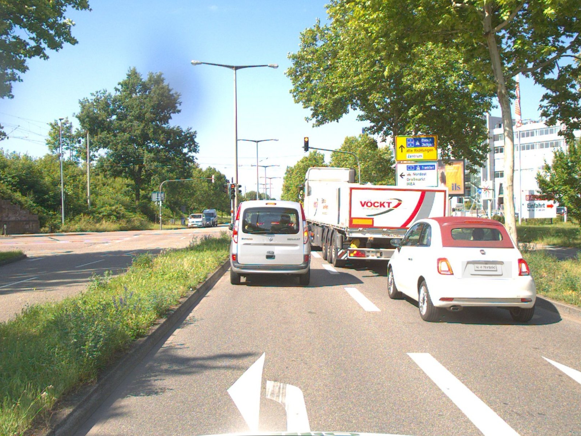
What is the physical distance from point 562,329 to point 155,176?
74559 millimetres

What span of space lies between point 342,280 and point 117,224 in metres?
50.2

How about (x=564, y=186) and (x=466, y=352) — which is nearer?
(x=466, y=352)

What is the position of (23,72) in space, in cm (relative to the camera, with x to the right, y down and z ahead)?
(-854, -445, 1860)

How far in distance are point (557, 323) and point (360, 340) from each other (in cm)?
329

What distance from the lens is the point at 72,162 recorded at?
220 ft

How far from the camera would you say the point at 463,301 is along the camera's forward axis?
327 inches

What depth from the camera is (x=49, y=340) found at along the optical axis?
5.87 metres

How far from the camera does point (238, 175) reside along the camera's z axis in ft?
118

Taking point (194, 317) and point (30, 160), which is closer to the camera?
point (194, 317)

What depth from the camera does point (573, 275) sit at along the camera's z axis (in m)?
13.0

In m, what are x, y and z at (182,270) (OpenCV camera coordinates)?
(-2.41, 1.11, 13.02)

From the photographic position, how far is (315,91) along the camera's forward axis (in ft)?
96.5

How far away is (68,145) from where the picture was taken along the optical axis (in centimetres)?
6631

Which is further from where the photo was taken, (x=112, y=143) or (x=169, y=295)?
(x=112, y=143)

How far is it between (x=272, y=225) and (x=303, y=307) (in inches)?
140

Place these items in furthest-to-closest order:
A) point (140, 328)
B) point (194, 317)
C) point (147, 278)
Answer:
point (147, 278) → point (194, 317) → point (140, 328)

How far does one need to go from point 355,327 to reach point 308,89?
22.5m

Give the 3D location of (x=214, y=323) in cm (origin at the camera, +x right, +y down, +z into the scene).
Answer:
(-106, 139, 810)

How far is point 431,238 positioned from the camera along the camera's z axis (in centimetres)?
909

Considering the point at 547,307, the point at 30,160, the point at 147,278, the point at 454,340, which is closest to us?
the point at 454,340

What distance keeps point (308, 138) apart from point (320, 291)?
82.2 ft

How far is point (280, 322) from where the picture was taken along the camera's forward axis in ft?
27.3
